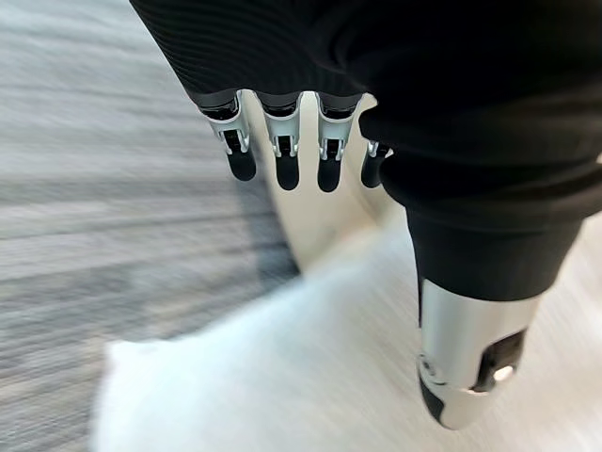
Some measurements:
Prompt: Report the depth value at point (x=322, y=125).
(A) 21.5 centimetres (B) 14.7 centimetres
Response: (B) 14.7 centimetres

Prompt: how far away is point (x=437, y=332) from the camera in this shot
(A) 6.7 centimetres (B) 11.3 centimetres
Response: (A) 6.7 centimetres

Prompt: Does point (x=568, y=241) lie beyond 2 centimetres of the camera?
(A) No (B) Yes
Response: (B) Yes

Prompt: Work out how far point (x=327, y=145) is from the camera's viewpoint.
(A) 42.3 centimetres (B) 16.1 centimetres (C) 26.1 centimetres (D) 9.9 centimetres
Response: (B) 16.1 centimetres

